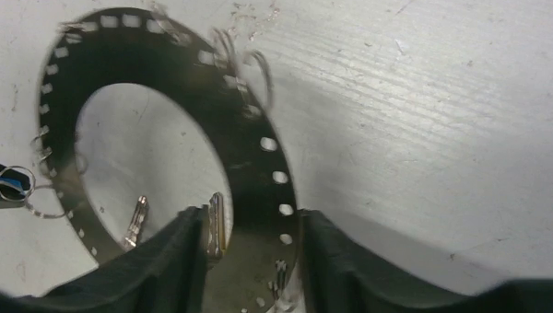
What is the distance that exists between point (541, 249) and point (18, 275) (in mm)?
309

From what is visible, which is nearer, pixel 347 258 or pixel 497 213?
pixel 347 258

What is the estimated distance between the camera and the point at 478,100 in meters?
0.153

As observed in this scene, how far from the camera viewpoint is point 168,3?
0.703 ft

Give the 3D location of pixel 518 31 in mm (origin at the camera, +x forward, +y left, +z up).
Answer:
(147, -87, 45)

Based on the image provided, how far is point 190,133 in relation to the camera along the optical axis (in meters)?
0.208

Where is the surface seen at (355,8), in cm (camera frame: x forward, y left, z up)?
(17.2, -3.3, 6.3)

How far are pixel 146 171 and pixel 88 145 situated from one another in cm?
4.9

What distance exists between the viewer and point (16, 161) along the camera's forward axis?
0.272m

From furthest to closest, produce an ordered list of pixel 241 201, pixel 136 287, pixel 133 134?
pixel 133 134
pixel 241 201
pixel 136 287

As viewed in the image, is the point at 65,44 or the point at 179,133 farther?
the point at 179,133

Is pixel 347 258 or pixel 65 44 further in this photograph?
pixel 65 44

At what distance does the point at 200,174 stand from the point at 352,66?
0.092 meters

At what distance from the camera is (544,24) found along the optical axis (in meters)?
0.144

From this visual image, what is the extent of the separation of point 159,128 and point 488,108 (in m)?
0.157

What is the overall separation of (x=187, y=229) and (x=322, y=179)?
8.1 cm

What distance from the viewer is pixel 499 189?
0.492 feet

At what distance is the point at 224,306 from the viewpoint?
16.7 cm

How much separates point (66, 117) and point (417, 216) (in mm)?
156

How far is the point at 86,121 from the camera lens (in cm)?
24.2

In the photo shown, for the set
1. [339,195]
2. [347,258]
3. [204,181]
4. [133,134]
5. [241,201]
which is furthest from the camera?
[133,134]

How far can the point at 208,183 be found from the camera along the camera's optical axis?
20.3 centimetres

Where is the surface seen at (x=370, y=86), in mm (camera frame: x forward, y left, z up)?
(170, -39, 29)
